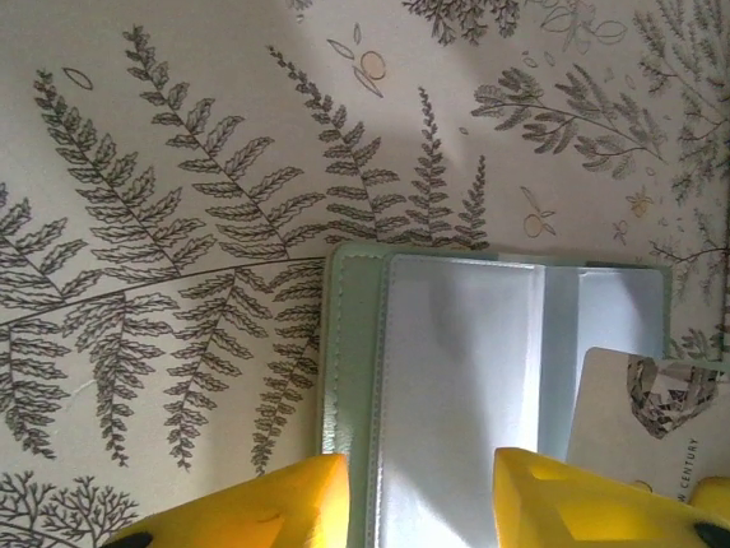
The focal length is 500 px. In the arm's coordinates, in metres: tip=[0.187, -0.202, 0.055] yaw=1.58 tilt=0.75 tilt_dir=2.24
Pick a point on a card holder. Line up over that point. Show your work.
Card holder: at (472, 370)
Where the gripper would land: (338, 433)
Gap right in the picture ≈ 0.041 m
Gap up in the picture ≈ 0.012 m
Picture right, in the arm's axes = (cos(yaw), sin(yaw)) = (cos(1.58), sin(1.58)) = (-0.009, 1.000)
Picture up, in the arm's axes = (-sin(yaw), cos(yaw)) = (-1.000, -0.009)
Move = gap right × picture right + gap up × picture up = 0.041 × (-0.009, 1.000) + 0.012 × (-1.000, -0.009) = (-0.012, 0.041) m
Target = tip + move = (0.187, -0.202) + (-0.012, 0.041) = (0.175, -0.161) m
Length of the move = √((-0.012)² + 0.041²) = 0.043 m
Already lined up (within 0.02 m)? 0.043 ≥ 0.02, so no
